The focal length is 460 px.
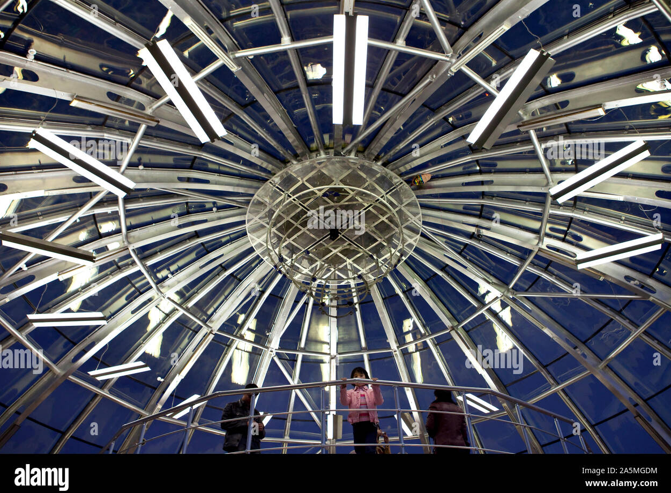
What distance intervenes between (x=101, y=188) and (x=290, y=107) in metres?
7.83

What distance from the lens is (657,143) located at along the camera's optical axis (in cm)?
1538

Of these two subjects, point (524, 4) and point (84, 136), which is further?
point (84, 136)

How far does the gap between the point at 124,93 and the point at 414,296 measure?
646 inches

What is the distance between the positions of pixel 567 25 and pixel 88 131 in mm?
14495

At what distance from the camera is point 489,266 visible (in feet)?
71.8

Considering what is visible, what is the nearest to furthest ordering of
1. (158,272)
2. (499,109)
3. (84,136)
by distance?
(499,109) → (84,136) → (158,272)

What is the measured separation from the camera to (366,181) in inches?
662

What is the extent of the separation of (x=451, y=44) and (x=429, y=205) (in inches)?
315

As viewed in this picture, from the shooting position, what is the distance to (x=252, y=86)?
13.6 meters

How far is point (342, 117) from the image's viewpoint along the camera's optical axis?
11258 millimetres

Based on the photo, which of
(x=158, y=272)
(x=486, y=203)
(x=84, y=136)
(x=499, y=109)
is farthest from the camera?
(x=158, y=272)

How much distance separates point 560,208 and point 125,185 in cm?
1568

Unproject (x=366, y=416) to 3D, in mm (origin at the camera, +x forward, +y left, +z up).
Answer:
(11931, -807, -4358)

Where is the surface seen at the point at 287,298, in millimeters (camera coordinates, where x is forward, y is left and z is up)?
(24338, 2512, -2739)

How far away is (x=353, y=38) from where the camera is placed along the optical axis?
9.59 m

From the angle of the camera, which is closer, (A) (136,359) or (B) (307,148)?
(B) (307,148)

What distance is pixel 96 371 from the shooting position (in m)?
20.4

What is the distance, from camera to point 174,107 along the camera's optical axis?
14723mm

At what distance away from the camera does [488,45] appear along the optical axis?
12100 millimetres

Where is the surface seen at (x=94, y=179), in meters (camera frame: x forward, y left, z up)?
(13.04, 6.77, 1.88)

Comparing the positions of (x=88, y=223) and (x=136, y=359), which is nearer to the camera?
(x=88, y=223)

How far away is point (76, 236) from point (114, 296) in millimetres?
4000
